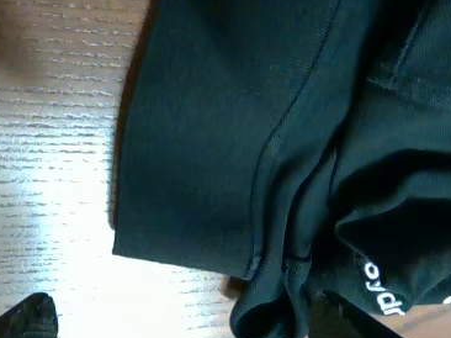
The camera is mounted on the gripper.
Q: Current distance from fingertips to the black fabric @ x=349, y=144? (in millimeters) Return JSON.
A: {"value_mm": 100}
